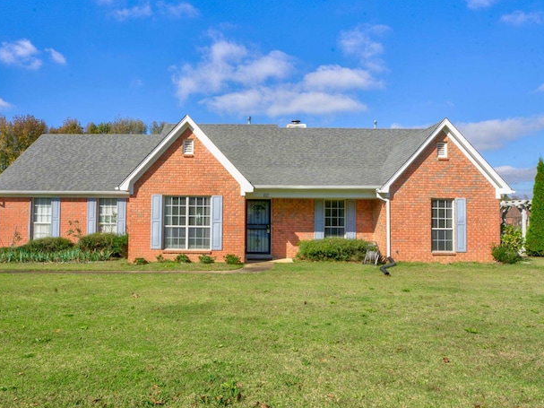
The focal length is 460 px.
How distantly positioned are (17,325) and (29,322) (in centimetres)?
28

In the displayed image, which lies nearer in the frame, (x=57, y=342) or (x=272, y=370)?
(x=272, y=370)

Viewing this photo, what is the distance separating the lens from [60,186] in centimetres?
2103

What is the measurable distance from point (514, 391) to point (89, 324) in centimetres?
608

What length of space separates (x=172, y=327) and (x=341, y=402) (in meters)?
3.58

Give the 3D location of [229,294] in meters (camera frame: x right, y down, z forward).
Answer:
(-0.99, 2.09, 10.69)

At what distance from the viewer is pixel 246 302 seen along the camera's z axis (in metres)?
9.67

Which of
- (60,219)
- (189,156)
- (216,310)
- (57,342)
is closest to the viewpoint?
(57,342)

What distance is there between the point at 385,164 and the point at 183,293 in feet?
42.2

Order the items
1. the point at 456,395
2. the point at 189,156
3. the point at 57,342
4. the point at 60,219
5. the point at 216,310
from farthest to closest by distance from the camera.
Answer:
the point at 60,219
the point at 189,156
the point at 216,310
the point at 57,342
the point at 456,395

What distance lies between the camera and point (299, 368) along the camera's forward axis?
553 centimetres

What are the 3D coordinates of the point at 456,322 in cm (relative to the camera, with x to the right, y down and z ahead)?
(314, 202, 811)

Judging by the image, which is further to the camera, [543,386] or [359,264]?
[359,264]

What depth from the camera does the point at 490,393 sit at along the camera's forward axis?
488cm

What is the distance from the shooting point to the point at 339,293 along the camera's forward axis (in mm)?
11074

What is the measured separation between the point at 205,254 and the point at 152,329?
1040cm

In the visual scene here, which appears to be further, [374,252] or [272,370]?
[374,252]

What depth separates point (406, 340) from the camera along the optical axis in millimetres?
6844

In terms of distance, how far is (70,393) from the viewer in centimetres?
457

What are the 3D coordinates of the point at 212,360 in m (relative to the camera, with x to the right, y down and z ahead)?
(-0.73, 1.92, 5.68)

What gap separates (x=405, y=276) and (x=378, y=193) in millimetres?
4676

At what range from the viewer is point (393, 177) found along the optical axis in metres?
18.2

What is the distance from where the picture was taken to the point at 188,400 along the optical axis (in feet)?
14.6
